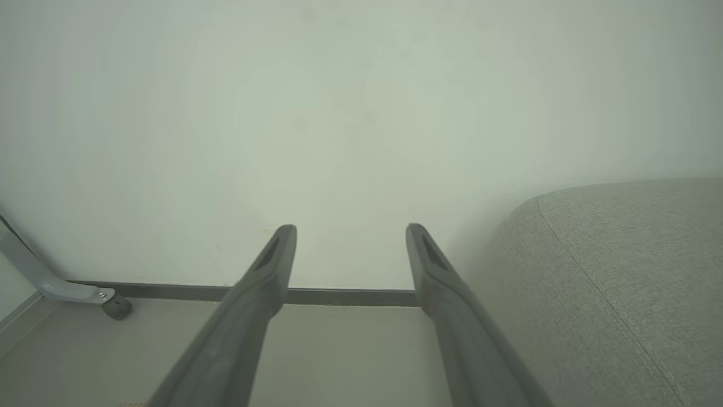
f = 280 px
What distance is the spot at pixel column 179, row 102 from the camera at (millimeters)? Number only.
395
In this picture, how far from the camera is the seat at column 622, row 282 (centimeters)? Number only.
21.3
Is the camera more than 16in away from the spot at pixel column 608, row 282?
no
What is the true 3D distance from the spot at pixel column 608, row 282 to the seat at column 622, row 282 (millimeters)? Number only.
9
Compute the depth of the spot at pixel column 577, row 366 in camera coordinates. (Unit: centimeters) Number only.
20.9
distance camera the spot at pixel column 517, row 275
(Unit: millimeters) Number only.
305
